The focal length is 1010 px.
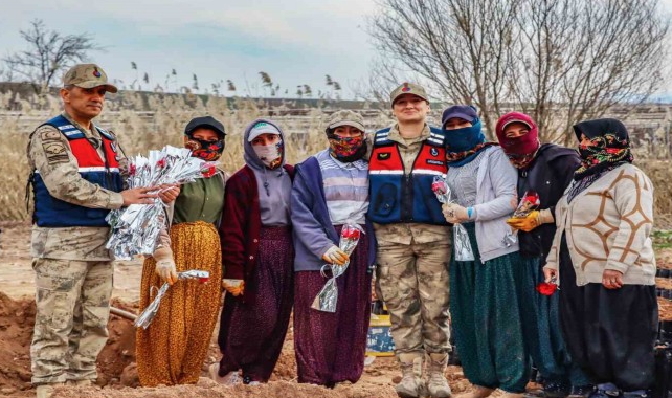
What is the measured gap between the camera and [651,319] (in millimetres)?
5627

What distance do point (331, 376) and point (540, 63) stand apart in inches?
316

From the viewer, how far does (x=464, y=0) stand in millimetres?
13289

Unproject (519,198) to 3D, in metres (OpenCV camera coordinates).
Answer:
(1.13, 0.00, 6.20)

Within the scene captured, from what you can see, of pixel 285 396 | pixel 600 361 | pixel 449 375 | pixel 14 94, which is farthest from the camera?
pixel 14 94

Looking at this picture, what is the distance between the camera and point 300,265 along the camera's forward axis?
20.6 ft

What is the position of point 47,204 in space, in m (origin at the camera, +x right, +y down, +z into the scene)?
(-1.66, 0.03, 5.85)

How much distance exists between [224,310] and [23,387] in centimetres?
161

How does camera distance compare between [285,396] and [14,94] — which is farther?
[14,94]

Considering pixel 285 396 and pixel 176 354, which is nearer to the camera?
pixel 285 396

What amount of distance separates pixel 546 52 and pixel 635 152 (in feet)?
12.4

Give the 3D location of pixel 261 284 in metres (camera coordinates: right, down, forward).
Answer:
(-0.47, 0.53, 6.30)

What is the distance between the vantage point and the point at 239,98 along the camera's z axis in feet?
49.9

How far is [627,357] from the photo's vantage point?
5666mm

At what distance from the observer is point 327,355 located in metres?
6.31

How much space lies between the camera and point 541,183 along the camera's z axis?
6138 millimetres

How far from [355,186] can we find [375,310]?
8.24 feet

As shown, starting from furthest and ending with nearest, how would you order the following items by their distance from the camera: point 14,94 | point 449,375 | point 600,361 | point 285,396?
point 14,94 → point 449,375 → point 600,361 → point 285,396

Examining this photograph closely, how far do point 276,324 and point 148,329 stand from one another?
0.81 meters

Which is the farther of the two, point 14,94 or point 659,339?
point 14,94

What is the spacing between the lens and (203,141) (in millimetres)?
6194

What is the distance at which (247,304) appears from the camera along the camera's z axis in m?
6.32

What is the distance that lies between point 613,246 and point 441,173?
1243mm
